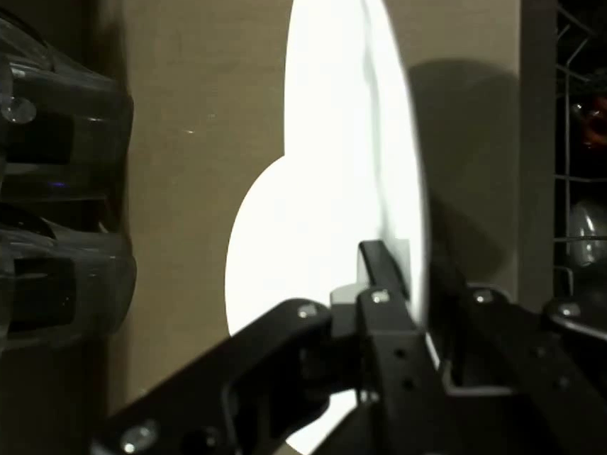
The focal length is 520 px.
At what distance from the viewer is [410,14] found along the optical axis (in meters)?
0.30

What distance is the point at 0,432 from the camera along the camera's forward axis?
668 mm

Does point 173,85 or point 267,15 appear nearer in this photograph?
point 267,15

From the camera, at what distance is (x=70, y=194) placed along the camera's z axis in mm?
628

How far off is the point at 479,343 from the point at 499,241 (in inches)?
5.93

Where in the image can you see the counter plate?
(259, 255)

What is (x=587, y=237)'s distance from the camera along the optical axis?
484mm

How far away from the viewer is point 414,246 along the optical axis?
0.14 m

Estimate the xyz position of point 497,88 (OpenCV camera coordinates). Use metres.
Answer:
(0.095, -0.068, 0.255)

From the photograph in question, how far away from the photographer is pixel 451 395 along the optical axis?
9.5cm

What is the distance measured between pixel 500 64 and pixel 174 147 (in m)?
0.35

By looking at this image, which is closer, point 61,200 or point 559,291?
point 559,291

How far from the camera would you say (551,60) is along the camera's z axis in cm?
26.5

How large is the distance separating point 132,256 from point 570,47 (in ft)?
1.63

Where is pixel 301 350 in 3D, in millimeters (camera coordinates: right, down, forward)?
(0, 27, 114)

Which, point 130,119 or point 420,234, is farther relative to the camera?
point 130,119

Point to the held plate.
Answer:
(401,156)

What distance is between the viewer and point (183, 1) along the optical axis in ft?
1.66

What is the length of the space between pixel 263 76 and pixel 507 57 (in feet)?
0.67
